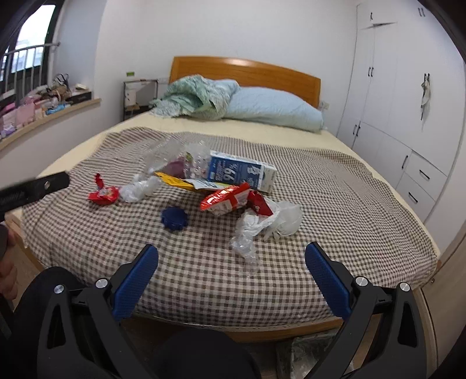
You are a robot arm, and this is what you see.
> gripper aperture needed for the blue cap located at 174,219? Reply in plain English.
roughly 5.3 centimeters
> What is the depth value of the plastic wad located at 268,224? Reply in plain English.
It's about 32.7 centimeters away.
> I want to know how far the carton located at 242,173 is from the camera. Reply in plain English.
I'd estimate 41.2 centimeters.
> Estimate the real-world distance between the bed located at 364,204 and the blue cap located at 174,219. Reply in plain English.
About 61.2 centimeters apart.
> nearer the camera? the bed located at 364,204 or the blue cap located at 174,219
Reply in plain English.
The blue cap is closer to the camera.
